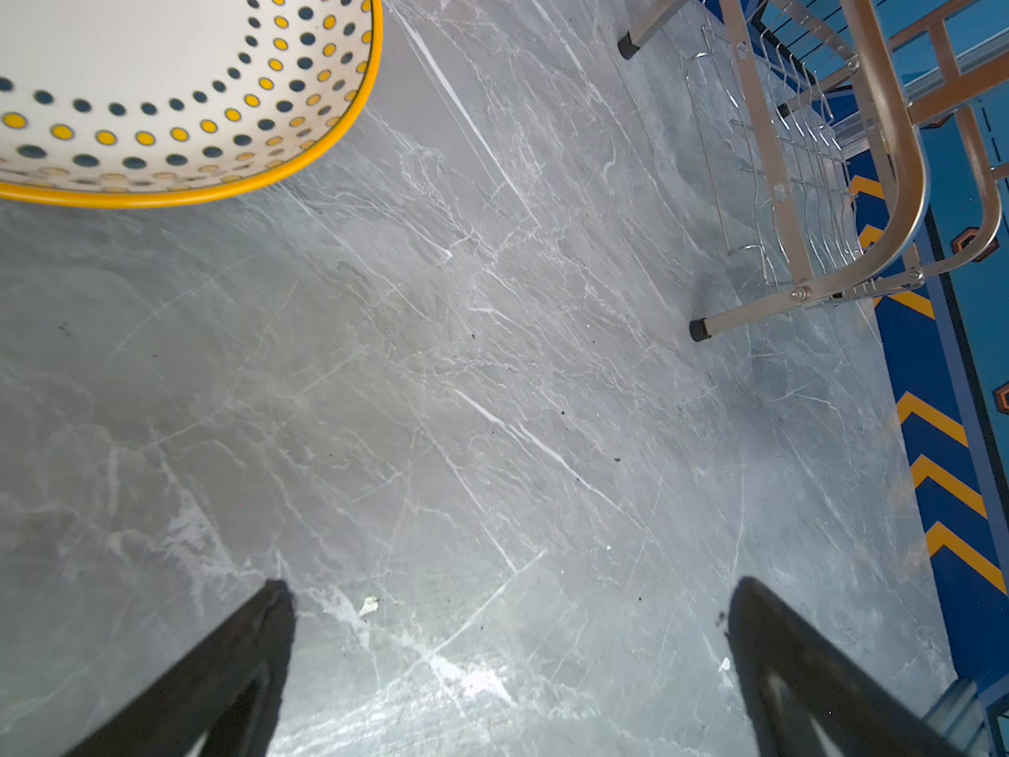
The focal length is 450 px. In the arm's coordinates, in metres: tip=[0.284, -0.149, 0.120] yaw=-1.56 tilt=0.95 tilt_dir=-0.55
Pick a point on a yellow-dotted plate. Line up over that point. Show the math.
Yellow-dotted plate: pixel (99, 60)
Going straight down, the gripper lands at: (357, 554)
Gap right in the picture ≈ -0.107 m
Gap up in the picture ≈ 0.158 m
Picture right, in the arm's axes = (cos(yaw), sin(yaw)) = (cos(-1.56), sin(-1.56)) = (0.011, -1.000)
Picture up, in the arm's axes = (-sin(yaw), cos(yaw)) = (1.000, 0.011)
Move = gap right × picture right + gap up × picture up = -0.107 × (0.011, -1.000) + 0.158 × (1.000, 0.011) = (0.157, 0.109) m
New position = tip + move = (0.284, -0.149) + (0.157, 0.109) = (0.441, -0.040) m
Distance to move = √(0.157² + 0.109²) = 0.191 m
Already lined up (within 0.02 m)? 0.191 ≥ 0.02, so no
